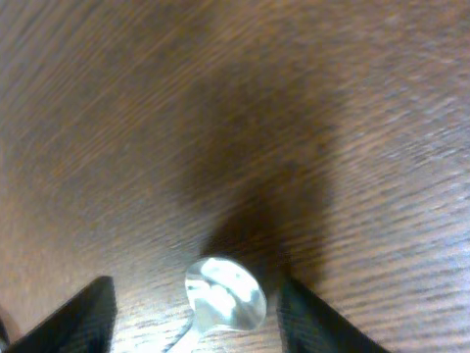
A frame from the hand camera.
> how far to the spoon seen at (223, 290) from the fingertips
0.4 in
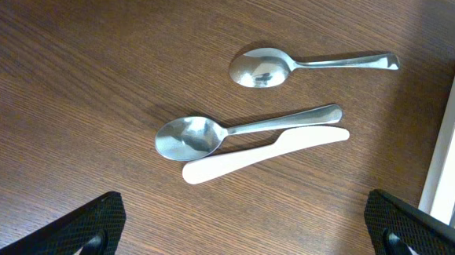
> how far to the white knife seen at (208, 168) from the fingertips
6.4 in
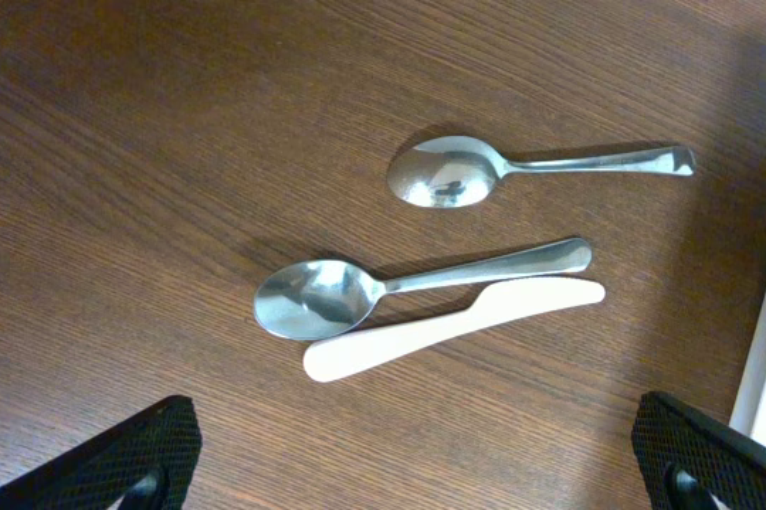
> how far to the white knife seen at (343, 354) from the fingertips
6.4 in
